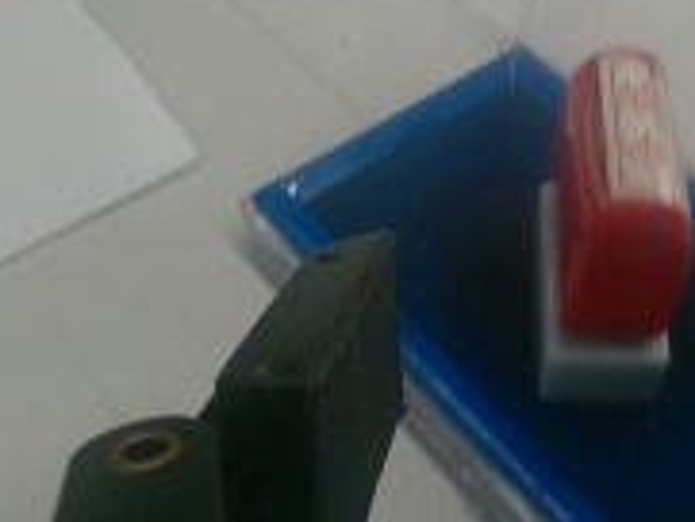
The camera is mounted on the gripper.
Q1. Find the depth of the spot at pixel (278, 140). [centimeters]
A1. About 23.1 centimeters.

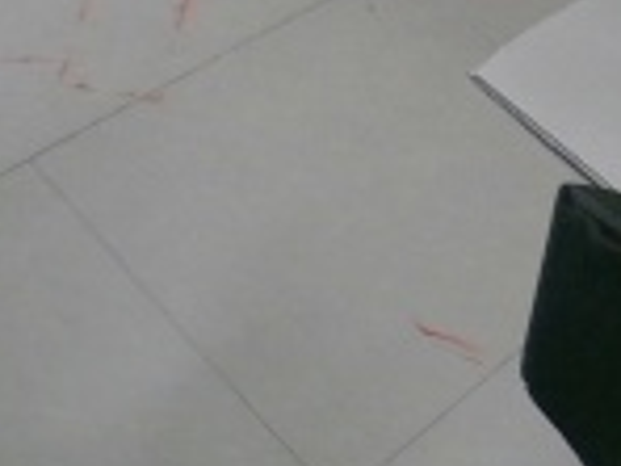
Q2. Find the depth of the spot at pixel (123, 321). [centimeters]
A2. About 16.7 centimeters.

